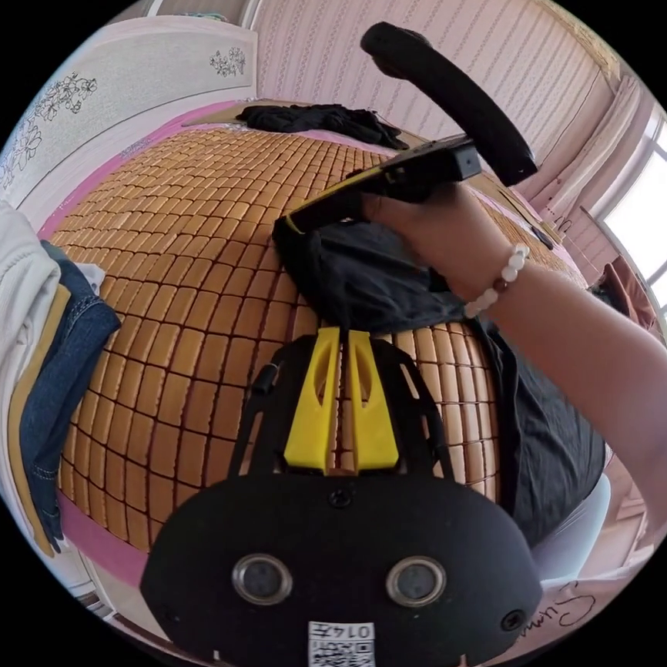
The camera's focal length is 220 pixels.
Input: In this image, is the point at (x=353, y=162) over 45 inches away from the camera?
(A) Yes
(B) No
Output: B
Input: Give me the depth of the point at (x=441, y=394).
(A) 8.7 inches
(B) 4.2 inches
(C) 2.0 inches
Output: A
Input: I'd like to know the distance between the point at (x=353, y=162) and the point at (x=210, y=457).
(A) 15.2 inches
(B) 28.0 inches
Output: B
Input: Now find how far the point at (x=418, y=350) is from the point at (x=441, y=394).
(A) 1.1 inches
(B) 0.5 inches
(C) 2.3 inches
Output: C
Input: Where along the depth axis is the point at (x=234, y=164), counting from the camera?
(A) 15.1 inches
(B) 8.5 inches
Output: A
Input: From the camera's point of view, which is nearer: the point at (x=418, y=350) or the point at (x=327, y=142)?
(A) the point at (x=418, y=350)
(B) the point at (x=327, y=142)
Output: A
Input: Along the optical axis, what's the offset from the point at (x=344, y=489) to the point at (x=210, y=457)?
(A) 4.0 inches
(B) 1.7 inches
(C) 2.6 inches
Output: A
Input: Q: distance between the point at (x=234, y=164) and the point at (x=327, y=142)?
(A) 10.7 inches
(B) 15.4 inches
(C) 22.2 inches
Output: B
